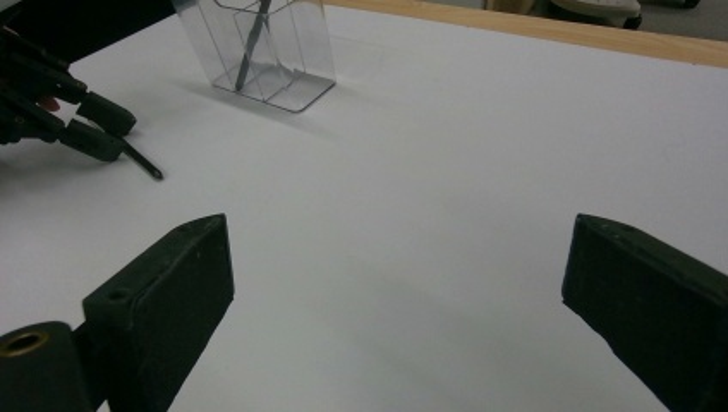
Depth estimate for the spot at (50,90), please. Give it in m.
~0.297 m
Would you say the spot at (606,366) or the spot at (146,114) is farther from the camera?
the spot at (146,114)
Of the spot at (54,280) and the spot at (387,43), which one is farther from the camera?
the spot at (387,43)
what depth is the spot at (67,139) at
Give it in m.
~0.285 m
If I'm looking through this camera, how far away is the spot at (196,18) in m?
~0.314 m
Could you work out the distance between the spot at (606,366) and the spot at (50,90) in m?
~0.417 m
